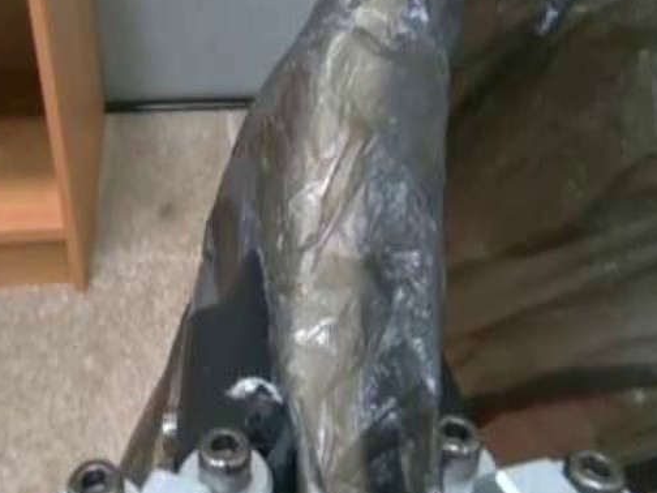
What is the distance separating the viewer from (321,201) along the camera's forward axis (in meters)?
0.115

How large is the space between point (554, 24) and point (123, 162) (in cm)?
73.9

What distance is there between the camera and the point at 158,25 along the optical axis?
0.875 metres

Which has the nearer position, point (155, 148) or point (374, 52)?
point (374, 52)

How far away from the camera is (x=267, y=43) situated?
921mm

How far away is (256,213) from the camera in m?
0.139

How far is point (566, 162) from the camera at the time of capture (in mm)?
224

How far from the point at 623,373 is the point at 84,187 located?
58.9 cm

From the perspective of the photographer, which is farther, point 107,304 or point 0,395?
point 107,304

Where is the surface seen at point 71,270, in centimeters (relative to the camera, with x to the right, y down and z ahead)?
(-28.0, 1.9, 66.6)

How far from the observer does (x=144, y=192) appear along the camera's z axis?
806 mm

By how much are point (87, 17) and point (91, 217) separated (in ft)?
0.638

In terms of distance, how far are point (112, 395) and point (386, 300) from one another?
54.1 centimetres

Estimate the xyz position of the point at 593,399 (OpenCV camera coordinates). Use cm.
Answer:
(9.7, 4.3, 25.7)

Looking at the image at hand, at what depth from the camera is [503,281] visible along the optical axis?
9.61 inches

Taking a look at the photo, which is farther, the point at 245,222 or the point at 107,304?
the point at 107,304

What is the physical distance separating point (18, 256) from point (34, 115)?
178mm

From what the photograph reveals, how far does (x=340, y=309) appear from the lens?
0.107 m

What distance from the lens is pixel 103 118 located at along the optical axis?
87.9 centimetres

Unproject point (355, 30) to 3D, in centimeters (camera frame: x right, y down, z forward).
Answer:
(0.5, -3.0, 12.5)

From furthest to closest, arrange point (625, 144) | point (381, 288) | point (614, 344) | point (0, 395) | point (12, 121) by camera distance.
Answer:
1. point (12, 121)
2. point (0, 395)
3. point (614, 344)
4. point (625, 144)
5. point (381, 288)

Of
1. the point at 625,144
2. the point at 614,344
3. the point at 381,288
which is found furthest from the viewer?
the point at 614,344
